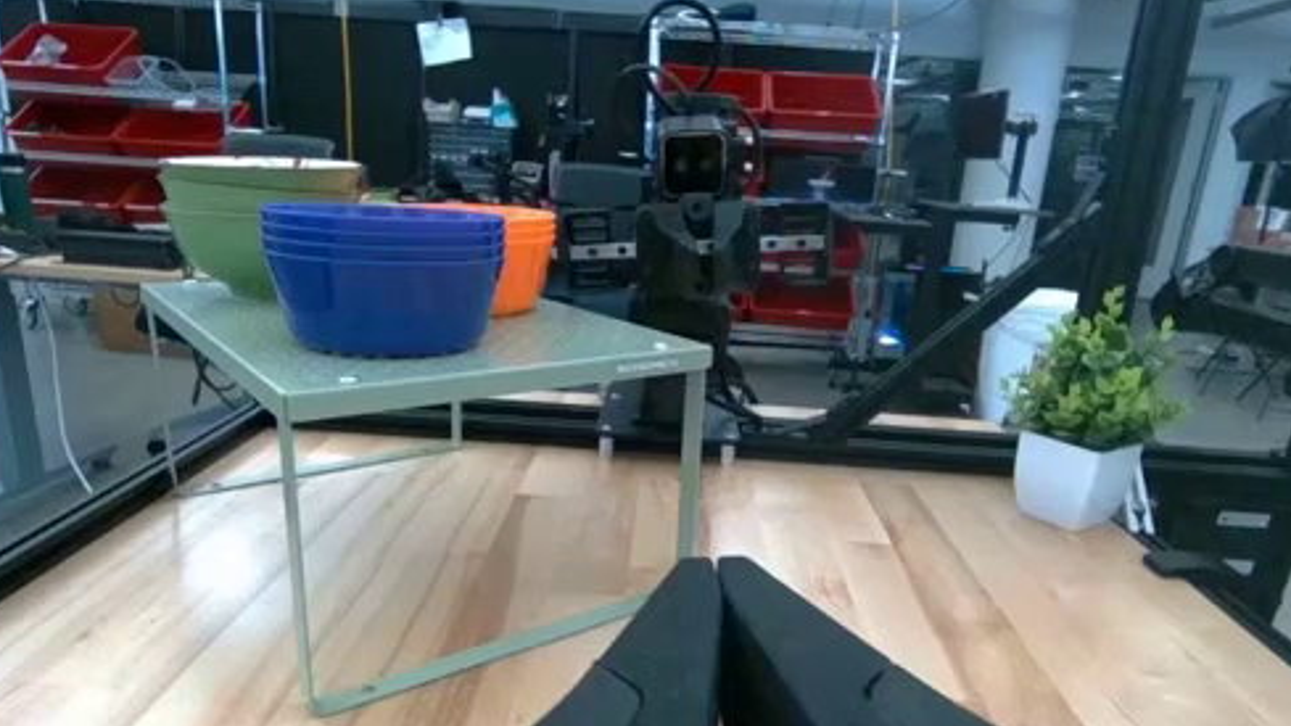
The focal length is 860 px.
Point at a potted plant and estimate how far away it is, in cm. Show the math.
Position in the image: (1091, 405)
Endpoints: (1020, 509), (1132, 336)
Size in the image = √((1132 - 1020)² + (509 - 336)²) = 206 px
Physical size ≈ 15.1 cm
Distance = focal length · physical size / size in the image = 860 · 15.1 / 206 = 63.0 cm
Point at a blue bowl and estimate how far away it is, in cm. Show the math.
Position in the image: (368, 310)
Endpoints: (282, 302), (490, 309)
Size in the image = √((490 - 282)² + (309 - 302)²) = 208 px
Physical size ≈ 9.6 cm
Distance = focal length · physical size / size in the image = 860 · 9.6 / 208 = 39.7 cm
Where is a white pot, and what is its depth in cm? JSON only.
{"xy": [1073, 481], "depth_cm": 63.4}
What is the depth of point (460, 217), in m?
0.403
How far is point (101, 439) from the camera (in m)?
2.991
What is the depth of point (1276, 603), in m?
0.764
